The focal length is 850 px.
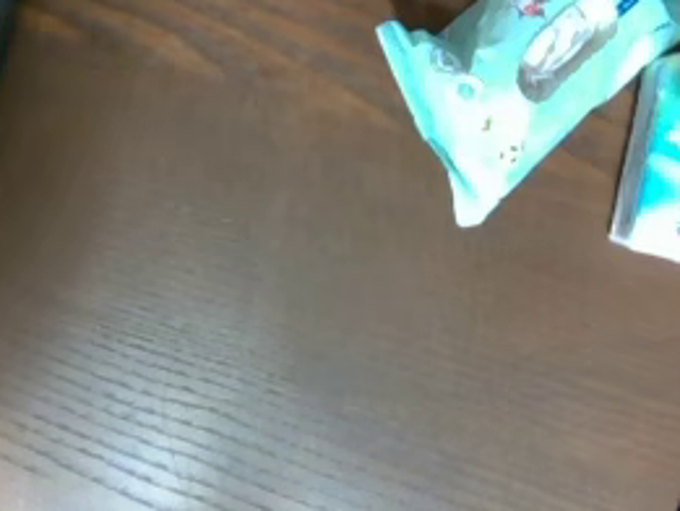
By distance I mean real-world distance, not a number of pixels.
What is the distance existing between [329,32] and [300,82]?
0.023 m

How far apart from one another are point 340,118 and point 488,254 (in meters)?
0.081

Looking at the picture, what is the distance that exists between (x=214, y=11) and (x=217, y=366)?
0.478 feet

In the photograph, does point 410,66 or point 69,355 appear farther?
point 69,355

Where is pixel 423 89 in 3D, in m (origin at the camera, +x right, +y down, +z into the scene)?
(0.029, -0.060, 0.308)

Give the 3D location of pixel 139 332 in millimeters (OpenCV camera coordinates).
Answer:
(-84, 32, 349)

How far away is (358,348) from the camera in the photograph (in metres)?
0.351

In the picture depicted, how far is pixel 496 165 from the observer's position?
318 millimetres

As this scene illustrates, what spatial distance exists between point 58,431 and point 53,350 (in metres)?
0.034

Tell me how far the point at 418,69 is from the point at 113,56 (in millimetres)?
127

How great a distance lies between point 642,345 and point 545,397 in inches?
1.72

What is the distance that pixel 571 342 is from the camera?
0.352m

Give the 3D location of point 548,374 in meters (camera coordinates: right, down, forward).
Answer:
(0.083, 0.047, 0.353)

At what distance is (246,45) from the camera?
0.340 metres

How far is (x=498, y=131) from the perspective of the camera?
31.1cm

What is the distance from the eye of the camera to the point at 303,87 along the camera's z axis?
13.44 inches

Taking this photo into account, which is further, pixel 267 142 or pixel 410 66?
pixel 267 142

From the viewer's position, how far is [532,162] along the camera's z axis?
323 millimetres

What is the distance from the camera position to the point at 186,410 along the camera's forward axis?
0.352 m

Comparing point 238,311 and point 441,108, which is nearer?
point 441,108

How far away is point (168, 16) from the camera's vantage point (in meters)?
0.338
